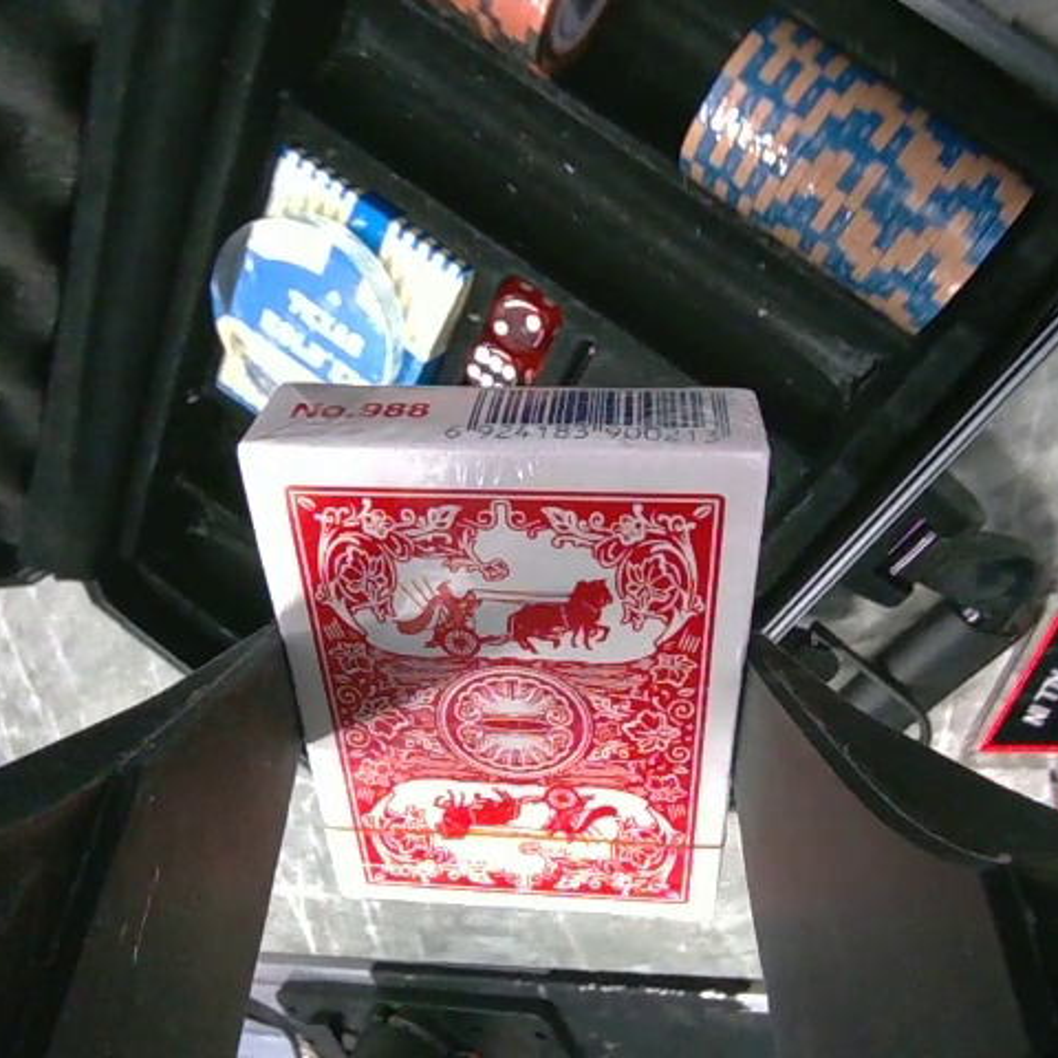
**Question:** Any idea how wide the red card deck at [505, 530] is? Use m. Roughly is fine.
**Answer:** 0.06 metres

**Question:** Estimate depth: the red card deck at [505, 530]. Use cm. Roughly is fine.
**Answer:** 12 centimetres

